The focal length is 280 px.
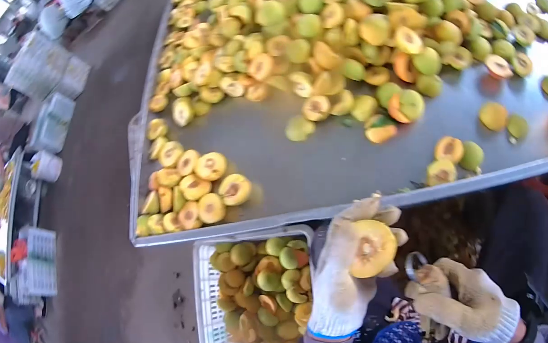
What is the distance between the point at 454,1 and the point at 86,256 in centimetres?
207.6

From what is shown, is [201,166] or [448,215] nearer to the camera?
[201,166]

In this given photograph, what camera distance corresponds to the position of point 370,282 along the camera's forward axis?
0.959ft

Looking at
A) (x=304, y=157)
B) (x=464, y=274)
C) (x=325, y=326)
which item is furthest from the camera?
(x=304, y=157)

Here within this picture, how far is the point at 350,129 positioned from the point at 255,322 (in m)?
0.584

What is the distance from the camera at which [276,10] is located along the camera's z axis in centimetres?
57.0

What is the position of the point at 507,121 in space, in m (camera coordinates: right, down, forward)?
(0.465, -0.103, 0.397)

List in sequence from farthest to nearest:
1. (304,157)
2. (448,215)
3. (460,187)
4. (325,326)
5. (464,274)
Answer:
(448,215), (304,157), (460,187), (325,326), (464,274)

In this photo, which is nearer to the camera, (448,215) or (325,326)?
(325,326)

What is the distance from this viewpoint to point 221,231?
54.0cm

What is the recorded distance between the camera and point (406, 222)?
69.4 cm

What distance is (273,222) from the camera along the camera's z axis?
1.626 feet

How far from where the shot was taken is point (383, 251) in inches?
10.36

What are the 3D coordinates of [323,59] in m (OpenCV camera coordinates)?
(0.101, -0.232, 0.531)

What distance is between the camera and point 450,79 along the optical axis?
1.559 feet

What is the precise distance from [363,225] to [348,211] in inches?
1.18

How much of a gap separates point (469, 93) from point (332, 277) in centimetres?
48.0

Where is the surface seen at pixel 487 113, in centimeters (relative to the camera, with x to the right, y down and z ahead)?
(42.1, -11.8, 41.8)

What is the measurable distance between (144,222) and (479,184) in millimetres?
725

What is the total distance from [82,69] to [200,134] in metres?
2.378

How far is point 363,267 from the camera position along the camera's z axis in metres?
0.267

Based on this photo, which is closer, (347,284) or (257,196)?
(347,284)

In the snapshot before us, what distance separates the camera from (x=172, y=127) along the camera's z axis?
793mm
